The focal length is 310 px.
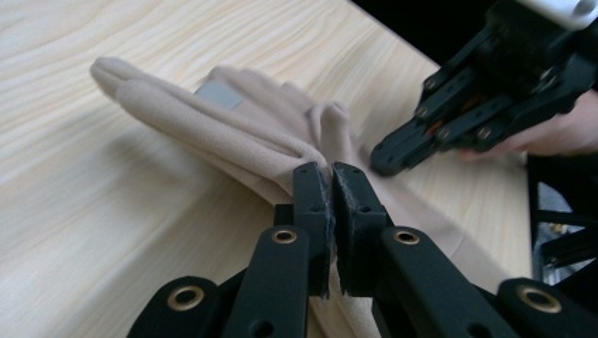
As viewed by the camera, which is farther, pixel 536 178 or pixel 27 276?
pixel 536 178

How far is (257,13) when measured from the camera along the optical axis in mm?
281

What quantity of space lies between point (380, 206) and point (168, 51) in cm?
19.5

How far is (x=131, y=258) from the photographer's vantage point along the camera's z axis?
5.30 inches

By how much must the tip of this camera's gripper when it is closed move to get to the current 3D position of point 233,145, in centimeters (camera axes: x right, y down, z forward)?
(-3.5, -1.5, 0.3)

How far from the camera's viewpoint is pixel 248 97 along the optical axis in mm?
204

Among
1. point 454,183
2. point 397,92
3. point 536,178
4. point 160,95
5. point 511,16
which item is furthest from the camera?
point 536,178

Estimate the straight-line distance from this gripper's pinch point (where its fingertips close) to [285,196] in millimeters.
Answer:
27

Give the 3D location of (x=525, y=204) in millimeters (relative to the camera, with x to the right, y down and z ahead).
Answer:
(214, 34, 285)

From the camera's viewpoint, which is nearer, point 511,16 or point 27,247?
point 27,247

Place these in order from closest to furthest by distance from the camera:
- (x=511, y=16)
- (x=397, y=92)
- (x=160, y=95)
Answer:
(x=160, y=95)
(x=511, y=16)
(x=397, y=92)

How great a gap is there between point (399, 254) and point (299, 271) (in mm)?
22

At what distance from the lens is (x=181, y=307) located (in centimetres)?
5.4

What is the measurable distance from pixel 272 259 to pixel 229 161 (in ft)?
0.245

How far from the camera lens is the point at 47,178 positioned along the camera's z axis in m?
0.138

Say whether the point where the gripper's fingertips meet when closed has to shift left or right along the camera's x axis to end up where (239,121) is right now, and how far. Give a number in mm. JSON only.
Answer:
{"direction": "left", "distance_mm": 37}

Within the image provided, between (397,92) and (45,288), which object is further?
(397,92)

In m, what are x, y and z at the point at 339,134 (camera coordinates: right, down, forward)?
(0.022, -0.018, 0.162)

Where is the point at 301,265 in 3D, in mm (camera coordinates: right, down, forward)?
(1, 20, 62)

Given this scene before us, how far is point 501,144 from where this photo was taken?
212 mm

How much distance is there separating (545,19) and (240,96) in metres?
0.176

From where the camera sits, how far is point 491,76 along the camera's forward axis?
200mm

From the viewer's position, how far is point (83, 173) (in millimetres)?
145

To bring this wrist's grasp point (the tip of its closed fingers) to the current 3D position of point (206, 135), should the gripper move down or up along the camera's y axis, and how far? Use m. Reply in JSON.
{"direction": "up", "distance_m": 0.019}

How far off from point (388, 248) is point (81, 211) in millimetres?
136

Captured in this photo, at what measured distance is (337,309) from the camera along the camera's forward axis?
132 millimetres

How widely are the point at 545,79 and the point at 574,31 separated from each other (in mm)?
29
